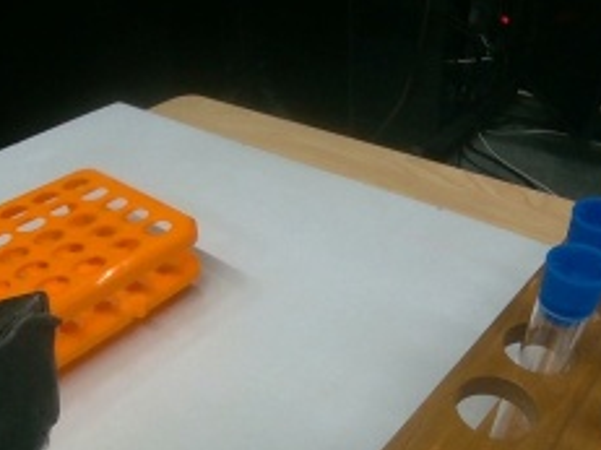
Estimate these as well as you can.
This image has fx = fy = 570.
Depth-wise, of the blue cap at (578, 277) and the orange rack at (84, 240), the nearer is the blue cap.
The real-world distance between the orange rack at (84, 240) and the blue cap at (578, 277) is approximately 26 centimeters.
